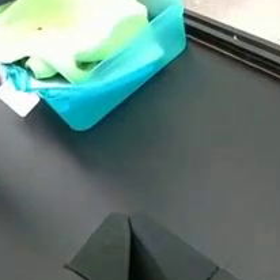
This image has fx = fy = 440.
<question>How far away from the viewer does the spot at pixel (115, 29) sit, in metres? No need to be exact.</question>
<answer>0.49 m</answer>
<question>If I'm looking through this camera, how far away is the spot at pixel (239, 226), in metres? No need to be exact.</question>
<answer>0.37 m</answer>
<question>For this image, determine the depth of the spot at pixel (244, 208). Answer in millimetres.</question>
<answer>383 mm</answer>
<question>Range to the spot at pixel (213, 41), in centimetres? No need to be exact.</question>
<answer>51 cm</answer>
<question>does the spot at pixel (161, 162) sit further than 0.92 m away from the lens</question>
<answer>No</answer>
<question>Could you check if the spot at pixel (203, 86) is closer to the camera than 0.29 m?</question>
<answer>No</answer>
